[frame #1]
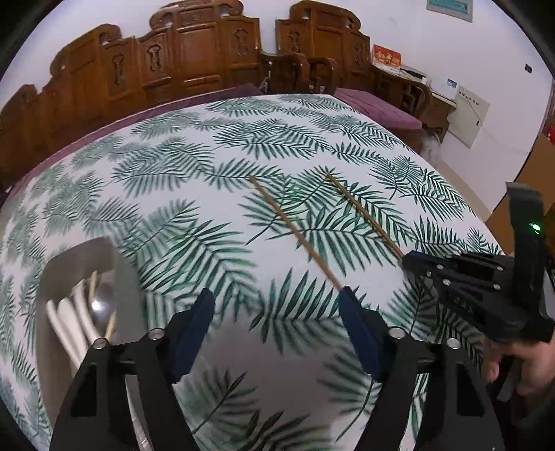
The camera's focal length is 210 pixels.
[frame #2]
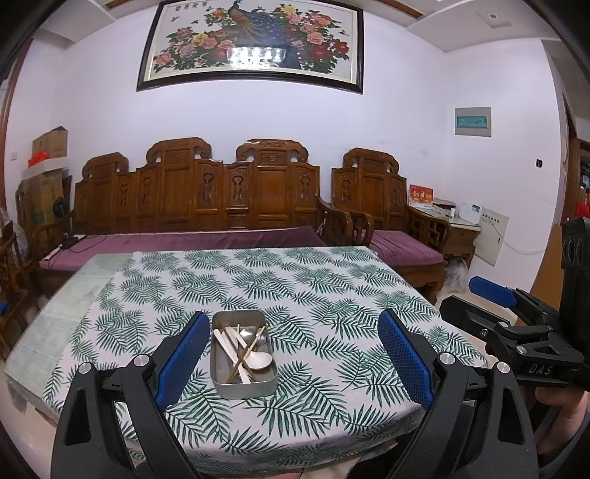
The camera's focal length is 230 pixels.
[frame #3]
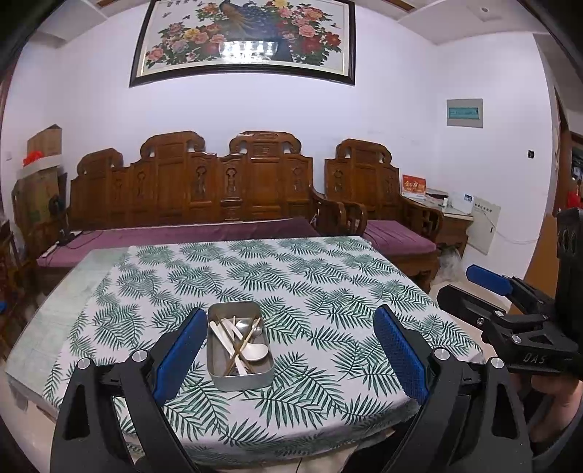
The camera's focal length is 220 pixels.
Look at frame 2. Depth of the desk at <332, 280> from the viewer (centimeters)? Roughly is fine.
78
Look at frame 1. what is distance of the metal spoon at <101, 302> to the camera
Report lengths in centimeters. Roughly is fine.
14
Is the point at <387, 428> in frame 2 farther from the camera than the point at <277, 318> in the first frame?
yes
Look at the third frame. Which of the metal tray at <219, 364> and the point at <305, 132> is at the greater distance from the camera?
point at <305, 132>
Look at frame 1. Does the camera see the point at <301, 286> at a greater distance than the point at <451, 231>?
no
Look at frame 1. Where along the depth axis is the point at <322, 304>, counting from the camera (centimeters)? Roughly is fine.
18
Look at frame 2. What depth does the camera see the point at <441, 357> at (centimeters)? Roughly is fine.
7
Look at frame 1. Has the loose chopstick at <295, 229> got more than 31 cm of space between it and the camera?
no
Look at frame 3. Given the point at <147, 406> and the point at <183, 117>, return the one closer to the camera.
point at <147, 406>
